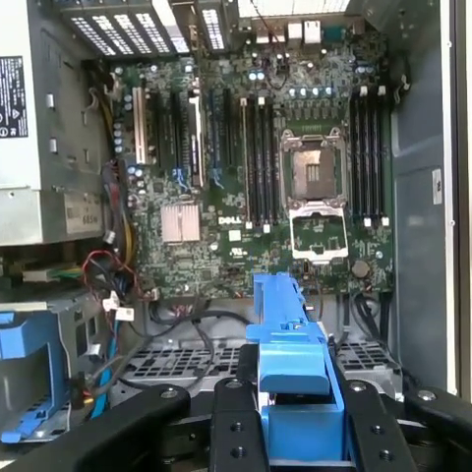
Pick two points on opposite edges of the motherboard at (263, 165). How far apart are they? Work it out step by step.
Actual span ≈ 30.6 cm
Edges: (127, 171), (389, 161)
Apparent span = √((389 − 127)² + (171 − 161)²) = 262 px
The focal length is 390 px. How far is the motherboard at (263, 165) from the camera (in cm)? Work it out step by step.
Distance from the camera = focal length × actual span ÷ apparent span = 390 × 30.6 ÷ 262 = 45.5 cm
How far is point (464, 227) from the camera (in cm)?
30.7
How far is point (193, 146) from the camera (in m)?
0.38
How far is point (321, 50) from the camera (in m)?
0.44
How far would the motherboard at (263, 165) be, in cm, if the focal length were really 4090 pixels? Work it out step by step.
Distance from the camera = focal length × actual span ÷ apparent span = 4090 × 30.6 ÷ 262 = 477.7 cm
